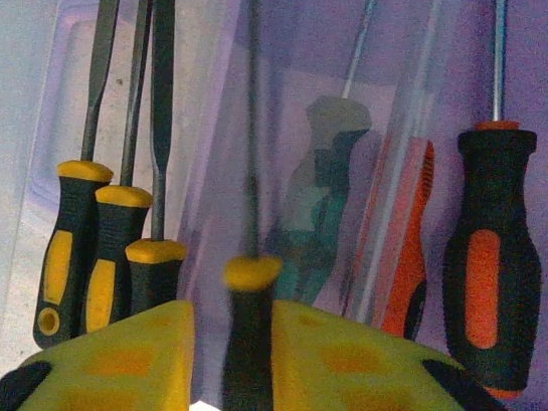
(1) How far do the arm's fingertips sit from the thin-shafted screwdriver at (491, 265), in centimeters?
Solution: 10.0
